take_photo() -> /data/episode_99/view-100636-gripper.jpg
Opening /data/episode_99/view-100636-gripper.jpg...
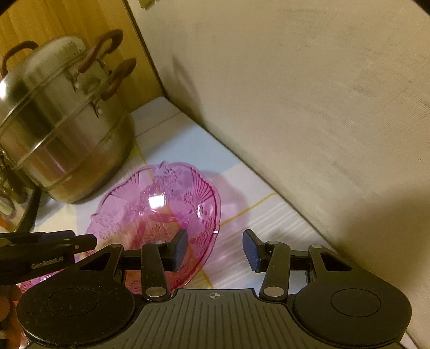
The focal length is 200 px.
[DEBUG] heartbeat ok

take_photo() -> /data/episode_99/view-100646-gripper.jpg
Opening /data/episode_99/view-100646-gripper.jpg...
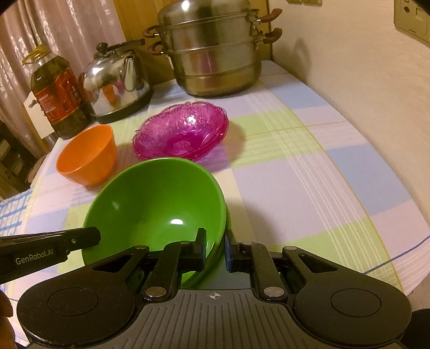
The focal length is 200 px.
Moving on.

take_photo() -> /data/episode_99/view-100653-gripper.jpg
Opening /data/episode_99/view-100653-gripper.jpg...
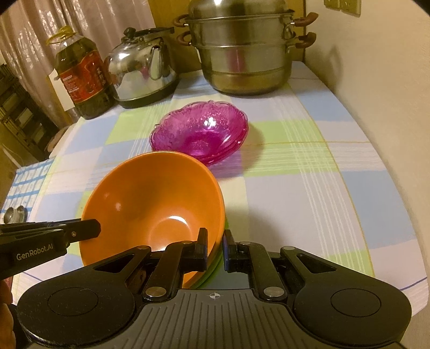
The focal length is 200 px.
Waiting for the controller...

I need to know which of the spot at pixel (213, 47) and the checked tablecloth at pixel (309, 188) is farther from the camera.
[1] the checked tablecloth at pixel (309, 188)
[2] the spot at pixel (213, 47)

[2]

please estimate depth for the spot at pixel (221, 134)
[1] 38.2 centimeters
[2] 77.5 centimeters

[1]

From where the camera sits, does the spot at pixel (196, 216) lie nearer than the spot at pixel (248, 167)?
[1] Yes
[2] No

[1]

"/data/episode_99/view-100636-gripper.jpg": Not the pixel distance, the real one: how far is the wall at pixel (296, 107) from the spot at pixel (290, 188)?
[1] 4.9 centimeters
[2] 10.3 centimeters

[2]

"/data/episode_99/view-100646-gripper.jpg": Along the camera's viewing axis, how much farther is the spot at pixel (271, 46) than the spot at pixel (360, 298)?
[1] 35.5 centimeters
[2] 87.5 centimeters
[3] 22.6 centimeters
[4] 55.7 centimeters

[4]

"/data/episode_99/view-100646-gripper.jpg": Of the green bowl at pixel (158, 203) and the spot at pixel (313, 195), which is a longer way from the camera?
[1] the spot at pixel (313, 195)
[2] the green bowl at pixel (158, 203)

[1]

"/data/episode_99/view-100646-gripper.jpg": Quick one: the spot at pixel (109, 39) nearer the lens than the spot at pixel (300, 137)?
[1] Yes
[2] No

[2]

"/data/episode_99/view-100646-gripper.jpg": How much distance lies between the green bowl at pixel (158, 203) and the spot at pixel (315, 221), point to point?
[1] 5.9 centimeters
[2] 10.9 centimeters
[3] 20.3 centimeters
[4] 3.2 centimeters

[3]

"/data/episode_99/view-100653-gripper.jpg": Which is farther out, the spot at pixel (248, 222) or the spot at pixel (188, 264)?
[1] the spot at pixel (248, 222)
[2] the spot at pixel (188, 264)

[1]

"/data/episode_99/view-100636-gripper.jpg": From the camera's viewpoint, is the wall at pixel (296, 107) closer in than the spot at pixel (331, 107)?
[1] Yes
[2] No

[2]

